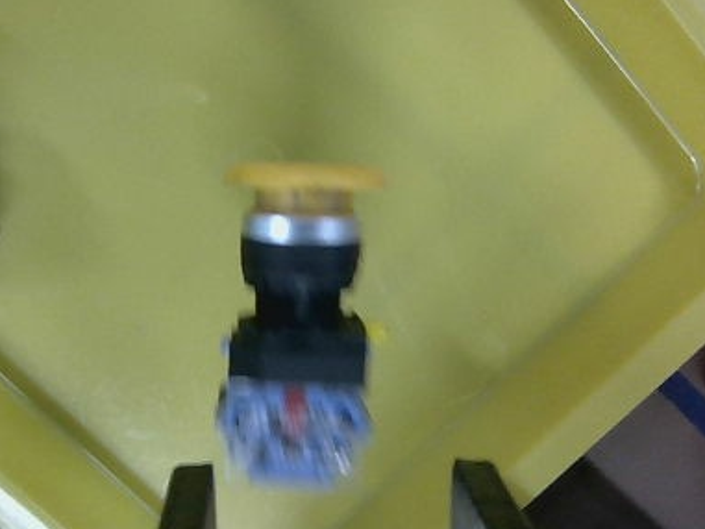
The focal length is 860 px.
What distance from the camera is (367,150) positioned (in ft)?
0.91

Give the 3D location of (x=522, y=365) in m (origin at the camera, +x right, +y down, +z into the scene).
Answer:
(0.058, 0.034, 0.305)

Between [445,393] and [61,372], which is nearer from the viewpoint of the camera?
[61,372]

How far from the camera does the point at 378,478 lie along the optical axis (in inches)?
12.09

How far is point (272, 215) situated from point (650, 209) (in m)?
0.15

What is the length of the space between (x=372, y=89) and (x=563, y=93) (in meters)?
0.06

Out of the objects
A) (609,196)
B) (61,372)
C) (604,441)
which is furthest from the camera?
(604,441)

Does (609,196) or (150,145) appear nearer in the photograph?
(150,145)

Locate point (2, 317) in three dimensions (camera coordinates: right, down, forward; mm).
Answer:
(-112, 17, 267)

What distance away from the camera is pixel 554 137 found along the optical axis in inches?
11.36

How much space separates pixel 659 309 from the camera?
289 mm

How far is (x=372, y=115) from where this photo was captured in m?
0.28

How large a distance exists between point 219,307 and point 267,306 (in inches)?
2.46

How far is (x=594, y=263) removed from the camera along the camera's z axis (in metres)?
0.30

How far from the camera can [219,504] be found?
11.73 inches

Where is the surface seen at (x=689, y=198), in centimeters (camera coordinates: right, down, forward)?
(11.4, -2.3, 30.1)

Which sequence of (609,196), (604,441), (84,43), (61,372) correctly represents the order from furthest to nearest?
(604,441)
(609,196)
(61,372)
(84,43)

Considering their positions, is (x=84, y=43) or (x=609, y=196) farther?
(x=609, y=196)

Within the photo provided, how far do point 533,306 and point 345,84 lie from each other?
0.332 feet

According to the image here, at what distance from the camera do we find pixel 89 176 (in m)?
0.26

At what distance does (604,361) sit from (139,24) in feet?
0.60

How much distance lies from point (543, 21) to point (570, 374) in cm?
11.6

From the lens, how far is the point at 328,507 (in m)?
0.31
